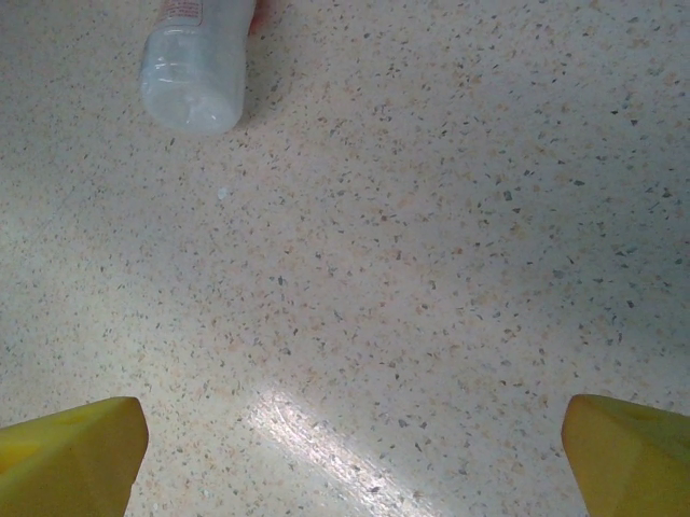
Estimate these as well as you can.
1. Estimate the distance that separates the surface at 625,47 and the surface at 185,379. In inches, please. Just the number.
10.9
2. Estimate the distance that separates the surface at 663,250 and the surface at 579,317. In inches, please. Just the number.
1.5
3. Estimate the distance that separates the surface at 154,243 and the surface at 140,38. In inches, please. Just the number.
6.6
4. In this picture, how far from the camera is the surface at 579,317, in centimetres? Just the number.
16.8
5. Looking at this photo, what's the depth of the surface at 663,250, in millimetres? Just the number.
159
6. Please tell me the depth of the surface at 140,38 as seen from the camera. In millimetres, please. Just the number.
320
